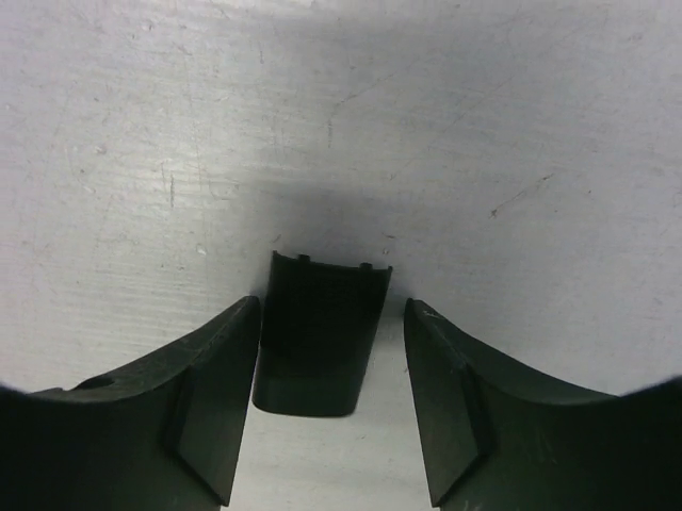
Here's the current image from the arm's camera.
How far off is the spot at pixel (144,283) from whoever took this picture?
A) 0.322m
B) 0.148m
B
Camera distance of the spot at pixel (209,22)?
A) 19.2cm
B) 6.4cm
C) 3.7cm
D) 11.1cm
D
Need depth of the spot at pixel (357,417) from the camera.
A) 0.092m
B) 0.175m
B
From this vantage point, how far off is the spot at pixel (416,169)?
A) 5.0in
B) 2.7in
A
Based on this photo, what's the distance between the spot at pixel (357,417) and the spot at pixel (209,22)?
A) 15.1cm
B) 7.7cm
A
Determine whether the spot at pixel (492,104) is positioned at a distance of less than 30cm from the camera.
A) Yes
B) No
A
